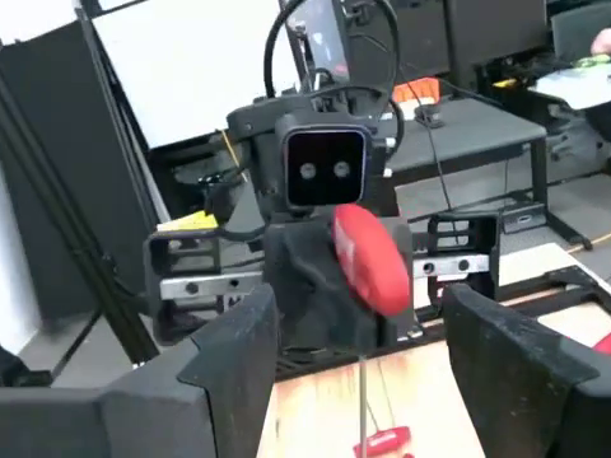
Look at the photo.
Input: What's the depth of the red handle at (368, 261) in this frame (feet)? Answer in a sentence.
Output: In this image, the depth of the red handle at (368, 261) is roughly 0.4 ft.
Input: Is the point at (528, 378) or is the point at (545, 82) the farther one from the camera? Answer in a sentence.
Output: Of the point at (528, 378) and the point at (545, 82), the more remote from the camera is the point at (545, 82).
Input: Which of the two, the point at (191, 69) or the point at (399, 312), is further from the camera? Answer in a sentence.
Output: Looking at the point at (191, 69) and the point at (399, 312), the one further back is the point at (191, 69).
Input: What depth would a depth sensor at the camera report for the point at (131, 71) (feet)? Answer in a sentence.
Output: The picture puts the point at (131, 71) at a depth of 8.6 ft.
Input: How far is the point at (556, 29) from me, looking through this camera (feet)? Answer in a sentence.
Output: By my estimate, the point at (556, 29) is 8.5 ft from the camera.
